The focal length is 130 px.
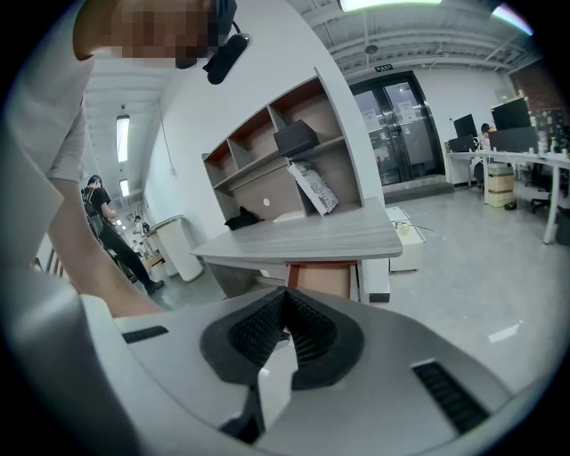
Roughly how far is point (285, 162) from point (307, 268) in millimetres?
570

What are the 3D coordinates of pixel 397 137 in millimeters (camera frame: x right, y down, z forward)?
(2506, -1967, 2293)

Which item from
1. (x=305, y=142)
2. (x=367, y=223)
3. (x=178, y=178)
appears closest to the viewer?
(x=367, y=223)

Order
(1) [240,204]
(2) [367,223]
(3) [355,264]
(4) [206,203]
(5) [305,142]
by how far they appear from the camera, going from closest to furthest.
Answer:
(3) [355,264], (2) [367,223], (5) [305,142], (1) [240,204], (4) [206,203]

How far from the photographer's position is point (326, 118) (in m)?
0.54

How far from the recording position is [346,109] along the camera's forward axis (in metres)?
0.48

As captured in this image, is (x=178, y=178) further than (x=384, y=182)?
No

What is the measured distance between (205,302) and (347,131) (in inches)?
64.58

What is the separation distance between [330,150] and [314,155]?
0.08 meters

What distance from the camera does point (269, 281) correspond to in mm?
1004

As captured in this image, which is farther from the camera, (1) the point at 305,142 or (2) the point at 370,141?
(2) the point at 370,141

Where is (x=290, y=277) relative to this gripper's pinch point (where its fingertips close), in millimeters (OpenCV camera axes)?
(15, 112, 292)

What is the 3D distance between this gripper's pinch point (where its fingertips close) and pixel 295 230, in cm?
41.3

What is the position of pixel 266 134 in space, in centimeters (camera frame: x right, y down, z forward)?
(-12.4, -51.3, 70.3)

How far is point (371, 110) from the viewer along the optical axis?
2.29 m

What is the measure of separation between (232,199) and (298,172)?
2.311 ft

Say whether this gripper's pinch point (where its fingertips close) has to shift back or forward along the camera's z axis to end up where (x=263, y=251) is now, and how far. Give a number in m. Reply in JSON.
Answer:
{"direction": "forward", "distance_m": 0.315}

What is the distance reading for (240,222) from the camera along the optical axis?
39.21 inches

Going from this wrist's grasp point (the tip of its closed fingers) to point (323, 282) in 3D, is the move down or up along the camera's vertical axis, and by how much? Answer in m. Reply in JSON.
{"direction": "down", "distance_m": 0.125}

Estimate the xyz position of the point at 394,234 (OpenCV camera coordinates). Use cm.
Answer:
(23.6, 2.5, 25.8)

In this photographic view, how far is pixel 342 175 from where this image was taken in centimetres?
61.4

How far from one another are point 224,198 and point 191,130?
0.86 metres

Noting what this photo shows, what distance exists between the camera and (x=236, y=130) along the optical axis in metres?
0.64

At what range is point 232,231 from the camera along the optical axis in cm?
99.7

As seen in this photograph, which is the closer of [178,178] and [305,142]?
[305,142]

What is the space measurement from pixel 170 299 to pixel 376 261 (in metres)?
2.07

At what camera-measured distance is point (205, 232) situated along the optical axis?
5.216ft
